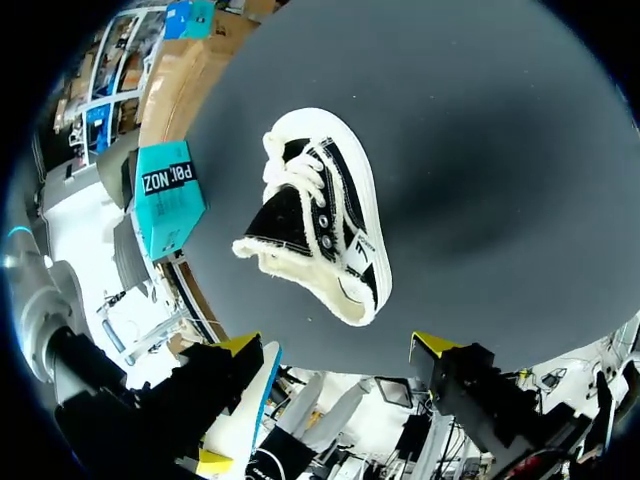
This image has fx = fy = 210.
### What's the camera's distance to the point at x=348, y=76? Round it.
About 18 cm.

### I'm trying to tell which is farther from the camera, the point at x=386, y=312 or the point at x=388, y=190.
The point at x=386, y=312.

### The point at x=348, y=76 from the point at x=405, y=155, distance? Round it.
About 12 cm.

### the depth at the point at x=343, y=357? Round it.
About 36 cm.

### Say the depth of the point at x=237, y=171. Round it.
About 33 cm.

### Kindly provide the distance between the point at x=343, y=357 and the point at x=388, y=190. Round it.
About 31 cm.

